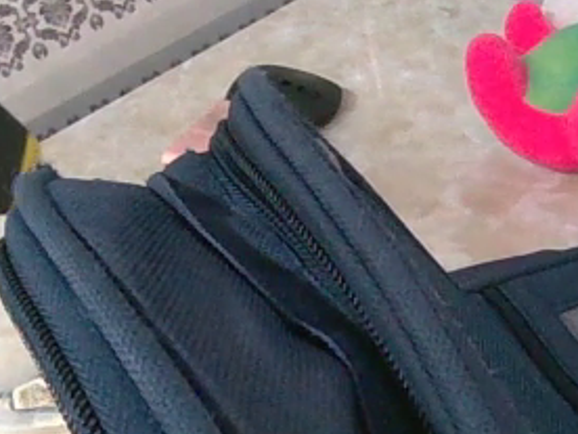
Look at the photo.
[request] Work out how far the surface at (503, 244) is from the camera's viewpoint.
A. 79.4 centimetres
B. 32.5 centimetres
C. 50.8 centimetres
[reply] C
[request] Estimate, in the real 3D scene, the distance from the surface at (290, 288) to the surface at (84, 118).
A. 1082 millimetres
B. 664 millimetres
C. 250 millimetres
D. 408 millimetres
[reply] B
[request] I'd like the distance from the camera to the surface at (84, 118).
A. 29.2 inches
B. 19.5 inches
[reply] A
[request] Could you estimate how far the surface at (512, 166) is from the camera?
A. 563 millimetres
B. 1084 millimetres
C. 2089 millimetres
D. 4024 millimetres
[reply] A
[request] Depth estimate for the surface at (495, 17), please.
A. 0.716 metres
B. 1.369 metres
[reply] A
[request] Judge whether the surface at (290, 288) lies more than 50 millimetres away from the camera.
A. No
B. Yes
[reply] B
